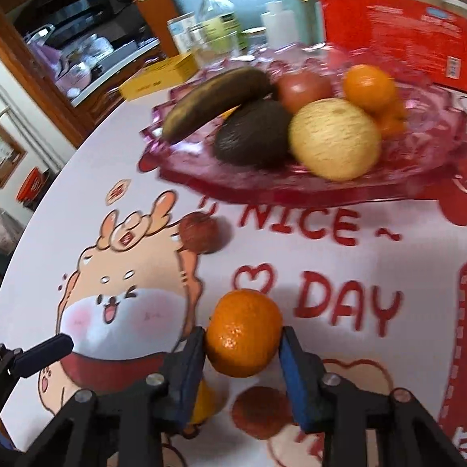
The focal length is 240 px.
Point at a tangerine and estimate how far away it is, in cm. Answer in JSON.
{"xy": [244, 333], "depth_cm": 10.2}
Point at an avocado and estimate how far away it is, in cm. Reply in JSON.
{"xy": [253, 134], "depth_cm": 16.1}
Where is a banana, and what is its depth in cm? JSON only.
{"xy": [215, 102], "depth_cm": 14.5}
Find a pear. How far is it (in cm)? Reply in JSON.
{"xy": [335, 140], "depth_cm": 12.7}
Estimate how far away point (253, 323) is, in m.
0.104
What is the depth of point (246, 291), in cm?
11.7
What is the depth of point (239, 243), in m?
0.184
